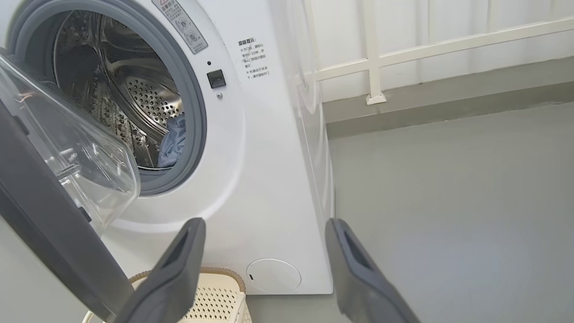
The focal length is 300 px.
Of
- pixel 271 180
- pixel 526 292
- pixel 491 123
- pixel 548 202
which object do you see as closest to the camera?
pixel 271 180

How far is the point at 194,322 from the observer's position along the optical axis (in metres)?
0.59

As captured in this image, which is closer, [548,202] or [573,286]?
[573,286]

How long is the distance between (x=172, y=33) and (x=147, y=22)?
34mm

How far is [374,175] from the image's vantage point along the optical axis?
0.96 metres

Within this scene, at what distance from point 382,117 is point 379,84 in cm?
12.0

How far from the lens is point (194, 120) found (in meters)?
0.44

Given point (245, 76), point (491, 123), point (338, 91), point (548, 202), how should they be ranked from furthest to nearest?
point (338, 91)
point (491, 123)
point (548, 202)
point (245, 76)

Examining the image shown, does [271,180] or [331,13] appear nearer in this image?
[271,180]

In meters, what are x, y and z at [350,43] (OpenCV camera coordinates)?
(0.228, -0.426, 1.150)

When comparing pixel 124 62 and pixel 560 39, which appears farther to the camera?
pixel 560 39

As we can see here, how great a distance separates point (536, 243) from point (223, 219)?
60.3 cm

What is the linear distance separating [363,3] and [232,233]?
3.008ft

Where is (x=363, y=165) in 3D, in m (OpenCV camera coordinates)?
(0.248, 0.015, 1.022)

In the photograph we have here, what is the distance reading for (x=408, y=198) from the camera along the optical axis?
0.82 m

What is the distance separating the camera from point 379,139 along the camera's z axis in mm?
1151

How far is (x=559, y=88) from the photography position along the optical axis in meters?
1.07

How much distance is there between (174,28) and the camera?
1.243ft

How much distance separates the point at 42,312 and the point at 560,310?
112.8 centimetres

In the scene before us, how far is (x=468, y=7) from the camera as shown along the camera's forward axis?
1089 mm

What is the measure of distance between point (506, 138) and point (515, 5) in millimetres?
468

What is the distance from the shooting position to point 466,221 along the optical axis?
706 mm

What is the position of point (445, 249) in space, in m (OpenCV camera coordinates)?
(0.326, 0.184, 0.648)
